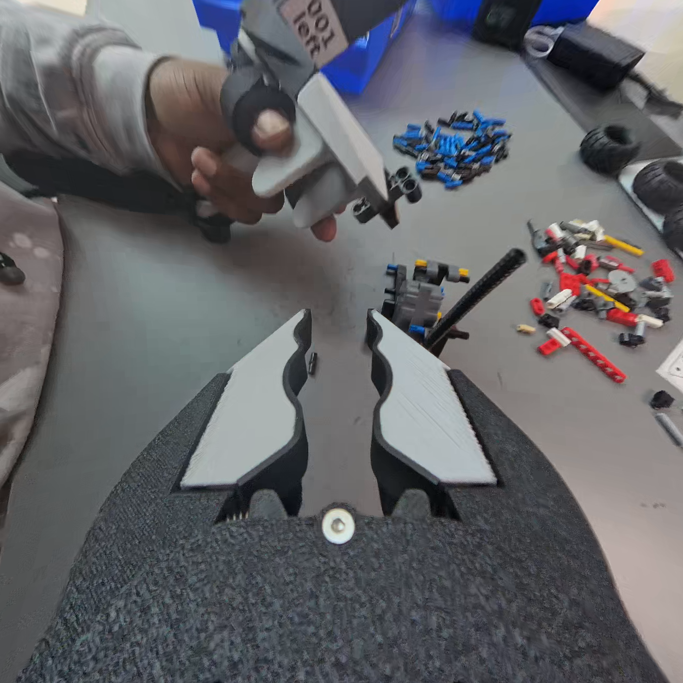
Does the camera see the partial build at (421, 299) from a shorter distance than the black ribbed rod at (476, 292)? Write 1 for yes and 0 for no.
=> 0
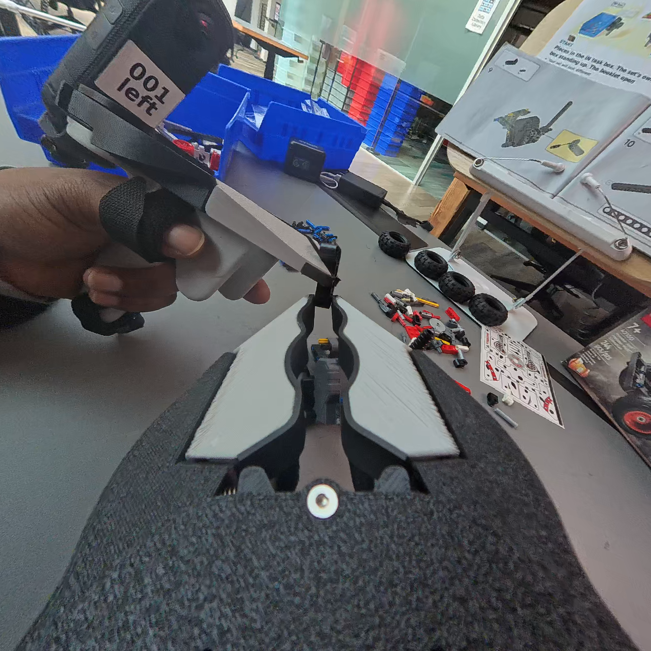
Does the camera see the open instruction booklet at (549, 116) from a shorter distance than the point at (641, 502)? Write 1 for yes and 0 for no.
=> 0
